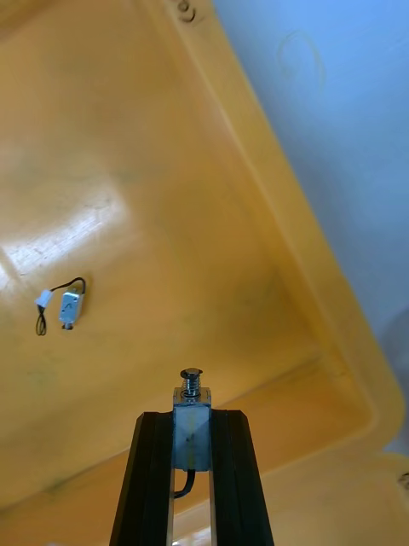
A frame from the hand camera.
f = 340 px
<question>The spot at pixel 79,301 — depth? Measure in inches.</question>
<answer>Approximately 8.3in.</answer>
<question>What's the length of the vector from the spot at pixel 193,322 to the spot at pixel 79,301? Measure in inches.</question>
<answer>The distance is about 3.0in.</answer>
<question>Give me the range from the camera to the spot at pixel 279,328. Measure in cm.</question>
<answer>22.6cm.</answer>
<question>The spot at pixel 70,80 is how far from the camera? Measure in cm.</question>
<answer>Somewhere near 19.1cm.</answer>
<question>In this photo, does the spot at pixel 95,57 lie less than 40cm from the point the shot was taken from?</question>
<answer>yes</answer>
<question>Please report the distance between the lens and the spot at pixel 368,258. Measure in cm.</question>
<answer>It's about 21.7cm away.</answer>
